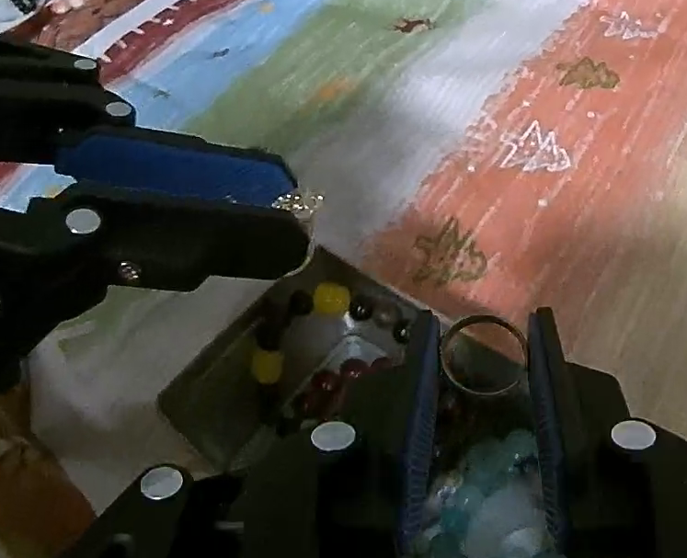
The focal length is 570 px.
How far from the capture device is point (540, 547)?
0.617ft

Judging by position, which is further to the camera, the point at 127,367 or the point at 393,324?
the point at 127,367

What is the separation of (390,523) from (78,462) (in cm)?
22.6

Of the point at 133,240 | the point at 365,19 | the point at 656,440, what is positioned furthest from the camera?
the point at 365,19

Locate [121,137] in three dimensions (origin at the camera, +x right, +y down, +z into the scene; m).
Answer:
(-0.054, -0.030, 0.123)

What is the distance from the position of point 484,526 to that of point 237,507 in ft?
0.506

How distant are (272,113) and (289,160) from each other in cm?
5.2

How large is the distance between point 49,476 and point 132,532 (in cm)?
20.3

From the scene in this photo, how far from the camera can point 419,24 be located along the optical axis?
1.246 ft

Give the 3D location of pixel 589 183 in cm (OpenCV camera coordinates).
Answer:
(12.7, -4.9, 27.0)

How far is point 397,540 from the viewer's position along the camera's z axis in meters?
0.073

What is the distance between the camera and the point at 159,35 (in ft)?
1.534

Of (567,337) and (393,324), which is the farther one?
(567,337)

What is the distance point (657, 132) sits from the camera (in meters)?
0.272

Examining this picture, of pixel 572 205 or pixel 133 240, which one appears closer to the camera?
pixel 133 240

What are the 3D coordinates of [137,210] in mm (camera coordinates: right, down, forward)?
(-42, -12, 108)

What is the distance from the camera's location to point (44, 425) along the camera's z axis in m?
0.255

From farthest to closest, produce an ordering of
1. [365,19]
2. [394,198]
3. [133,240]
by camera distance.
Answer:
[365,19] → [394,198] → [133,240]

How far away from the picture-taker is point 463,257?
27.0 cm

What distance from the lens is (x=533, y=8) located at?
35.8 centimetres

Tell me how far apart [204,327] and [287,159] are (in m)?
0.114

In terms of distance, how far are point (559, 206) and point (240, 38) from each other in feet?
0.987

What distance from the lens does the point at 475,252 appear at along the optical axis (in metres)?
0.269
